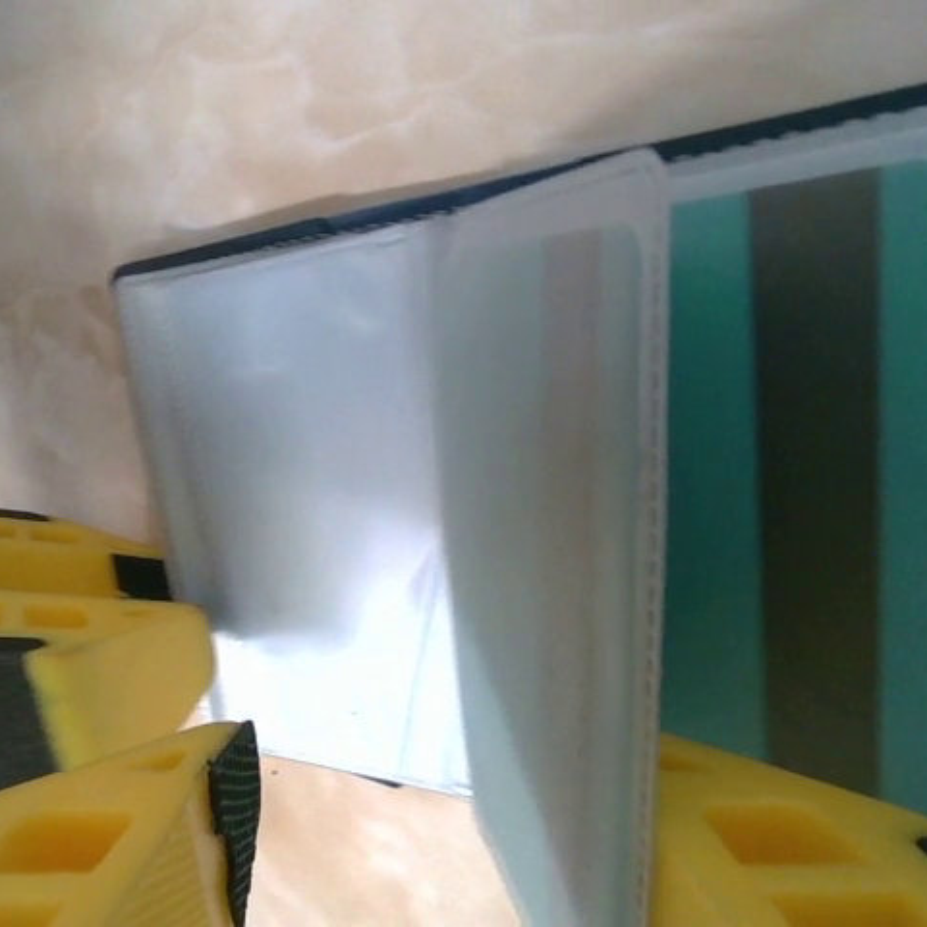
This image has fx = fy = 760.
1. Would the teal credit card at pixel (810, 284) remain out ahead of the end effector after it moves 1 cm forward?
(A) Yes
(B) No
(A)
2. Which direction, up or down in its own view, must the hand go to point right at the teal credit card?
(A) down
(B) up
(B)
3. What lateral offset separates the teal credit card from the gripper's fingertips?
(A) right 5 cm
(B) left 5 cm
(A)
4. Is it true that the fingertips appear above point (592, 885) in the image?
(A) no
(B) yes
(B)
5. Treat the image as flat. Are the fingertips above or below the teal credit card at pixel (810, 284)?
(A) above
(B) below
(B)
